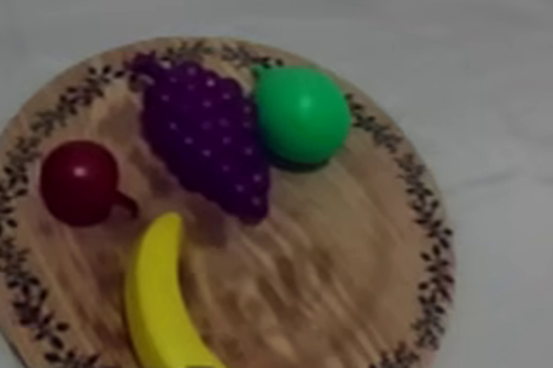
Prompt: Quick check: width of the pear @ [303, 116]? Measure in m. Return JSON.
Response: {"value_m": 0.059}

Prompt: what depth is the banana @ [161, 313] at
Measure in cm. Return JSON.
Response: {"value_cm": 34.5}

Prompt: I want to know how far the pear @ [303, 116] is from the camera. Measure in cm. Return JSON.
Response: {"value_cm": 40.6}

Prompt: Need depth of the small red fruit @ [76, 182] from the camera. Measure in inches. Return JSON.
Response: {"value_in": 14.8}

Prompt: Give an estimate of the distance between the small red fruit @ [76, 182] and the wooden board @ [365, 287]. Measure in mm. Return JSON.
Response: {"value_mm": 185}

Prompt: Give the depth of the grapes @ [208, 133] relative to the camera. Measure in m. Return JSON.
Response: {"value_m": 0.393}

